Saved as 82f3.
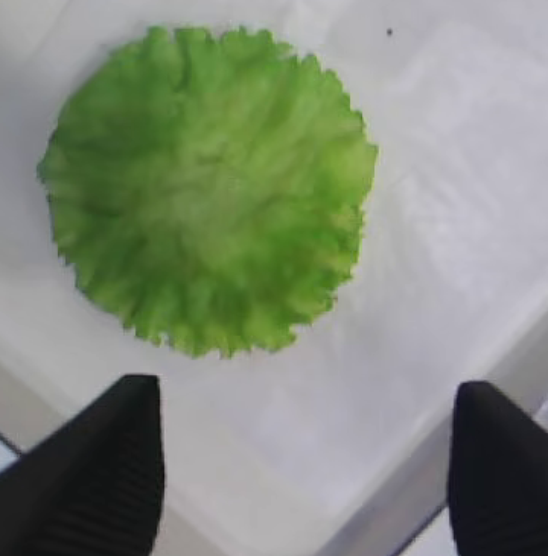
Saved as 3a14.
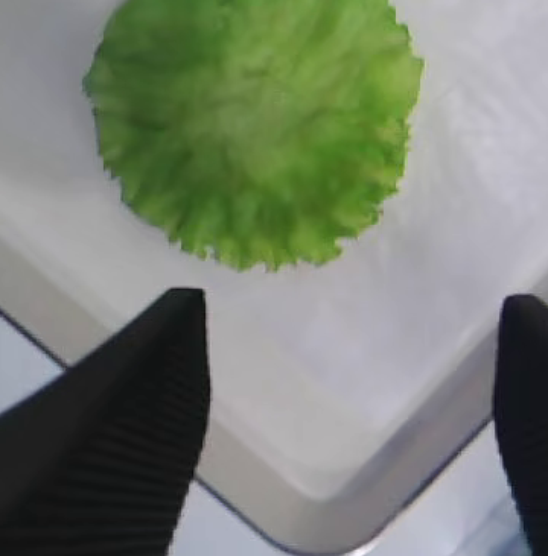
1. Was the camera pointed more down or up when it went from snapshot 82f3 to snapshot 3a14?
Down
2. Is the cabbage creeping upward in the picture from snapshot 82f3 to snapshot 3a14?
Yes
